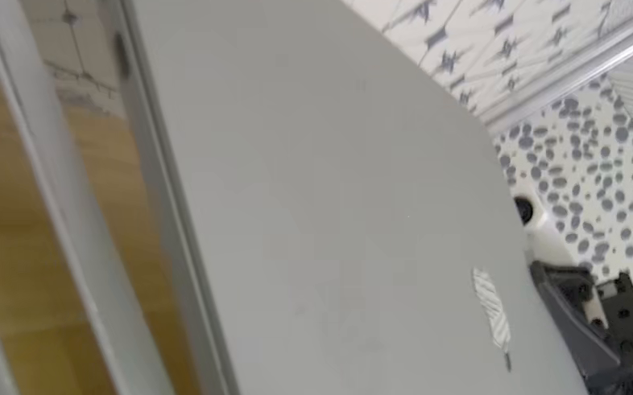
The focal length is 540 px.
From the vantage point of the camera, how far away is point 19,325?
98 millimetres

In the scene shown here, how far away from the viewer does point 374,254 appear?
0.464 ft

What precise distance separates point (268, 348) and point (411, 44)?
16.23 inches

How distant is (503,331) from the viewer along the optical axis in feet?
0.716

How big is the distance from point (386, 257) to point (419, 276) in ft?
0.066

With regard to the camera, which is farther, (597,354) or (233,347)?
(597,354)

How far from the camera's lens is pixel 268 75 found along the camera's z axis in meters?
0.131

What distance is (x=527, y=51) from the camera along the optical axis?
0.618 metres

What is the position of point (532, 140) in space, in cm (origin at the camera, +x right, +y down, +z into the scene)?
(28.6, -6.5, 74.6)

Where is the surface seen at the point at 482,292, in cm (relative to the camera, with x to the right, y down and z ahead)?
(6.7, 3.7, 21.6)

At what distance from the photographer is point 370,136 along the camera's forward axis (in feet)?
0.569

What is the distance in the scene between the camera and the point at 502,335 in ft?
0.698

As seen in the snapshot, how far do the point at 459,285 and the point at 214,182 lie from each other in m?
0.120

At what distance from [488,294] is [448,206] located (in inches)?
1.51

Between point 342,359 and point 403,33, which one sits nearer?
point 342,359

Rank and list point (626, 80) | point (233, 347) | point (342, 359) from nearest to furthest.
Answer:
1. point (233, 347)
2. point (342, 359)
3. point (626, 80)

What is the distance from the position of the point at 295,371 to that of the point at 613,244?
2.321 feet

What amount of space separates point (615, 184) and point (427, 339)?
25.68 inches

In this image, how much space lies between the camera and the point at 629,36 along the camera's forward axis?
2.278 ft

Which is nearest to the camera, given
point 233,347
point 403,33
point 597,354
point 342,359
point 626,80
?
point 233,347

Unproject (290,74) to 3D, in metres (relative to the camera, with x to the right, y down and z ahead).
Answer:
(-0.007, -0.027, 0.141)

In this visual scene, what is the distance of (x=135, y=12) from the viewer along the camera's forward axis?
0.100 meters

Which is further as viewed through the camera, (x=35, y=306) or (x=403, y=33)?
(x=403, y=33)
